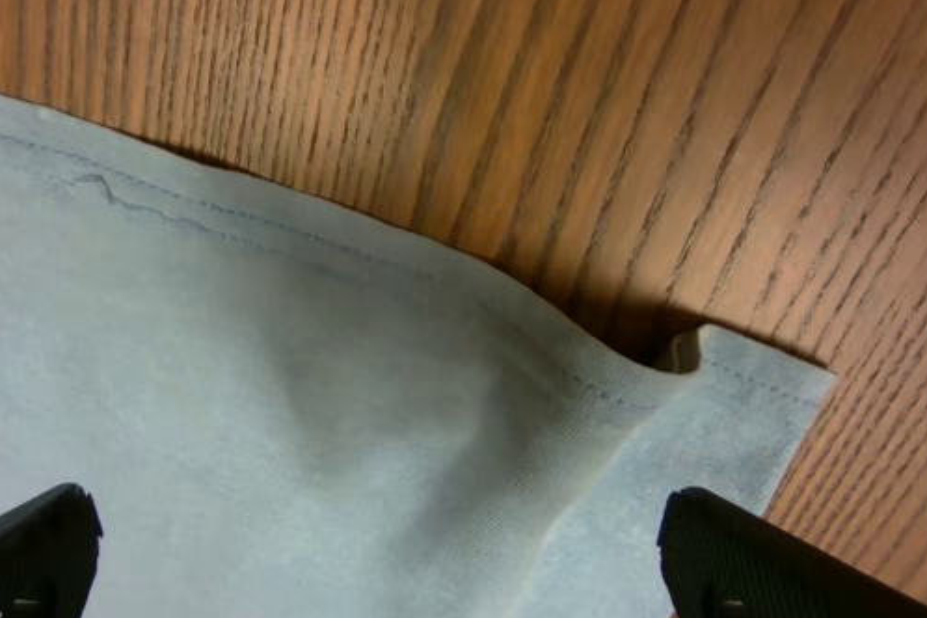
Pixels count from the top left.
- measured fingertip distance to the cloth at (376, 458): 71 mm.
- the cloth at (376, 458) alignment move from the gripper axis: Left 1 mm / down 38 mm.
